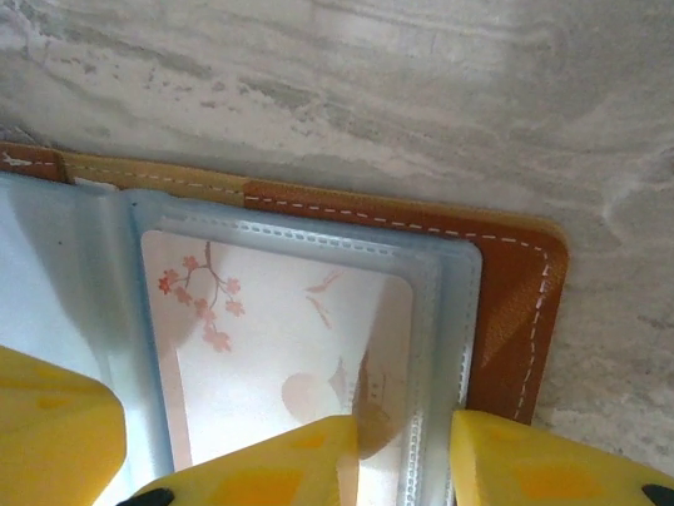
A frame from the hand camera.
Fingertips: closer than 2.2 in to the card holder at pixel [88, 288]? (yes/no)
No
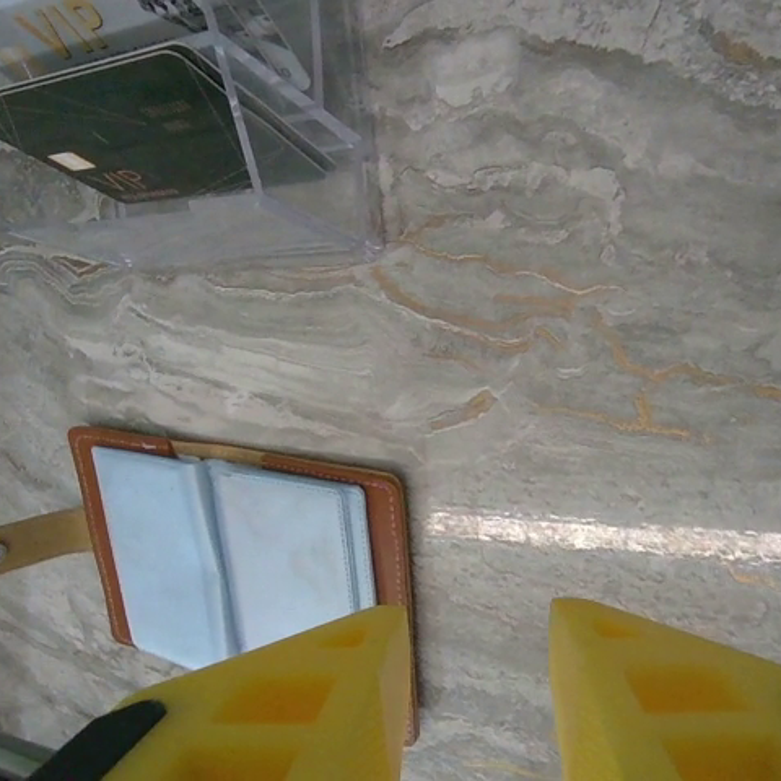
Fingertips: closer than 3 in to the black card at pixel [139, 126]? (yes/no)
No
